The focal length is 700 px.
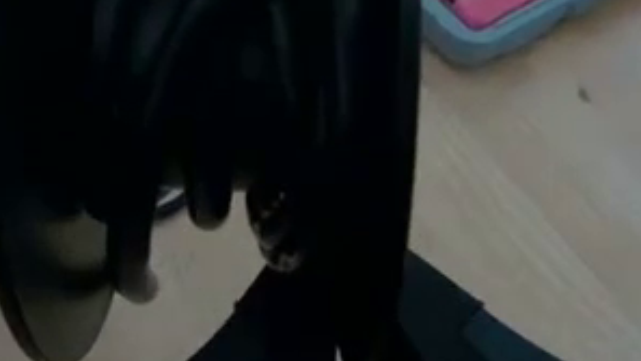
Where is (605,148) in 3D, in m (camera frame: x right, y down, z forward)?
(0.114, -0.014, 0.288)

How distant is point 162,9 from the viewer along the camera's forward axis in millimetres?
91

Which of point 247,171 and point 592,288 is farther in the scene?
point 592,288

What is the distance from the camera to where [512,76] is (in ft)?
1.00

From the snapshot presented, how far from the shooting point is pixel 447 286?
8.2cm

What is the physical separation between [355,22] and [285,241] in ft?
0.10

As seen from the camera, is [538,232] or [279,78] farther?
[538,232]

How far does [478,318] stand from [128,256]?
5.1cm

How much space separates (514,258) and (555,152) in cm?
5.1

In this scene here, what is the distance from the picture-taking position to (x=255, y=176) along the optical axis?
0.305ft

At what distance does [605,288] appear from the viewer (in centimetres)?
25.9

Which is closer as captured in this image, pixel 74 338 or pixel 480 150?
pixel 74 338

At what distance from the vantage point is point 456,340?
6.9cm

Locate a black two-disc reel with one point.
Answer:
(191,59)

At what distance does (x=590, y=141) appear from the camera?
0.949 feet

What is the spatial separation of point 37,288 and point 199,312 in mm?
166

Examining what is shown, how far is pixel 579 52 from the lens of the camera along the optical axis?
0.31 m

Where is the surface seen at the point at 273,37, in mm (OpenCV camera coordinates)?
(-6, -18, 88)
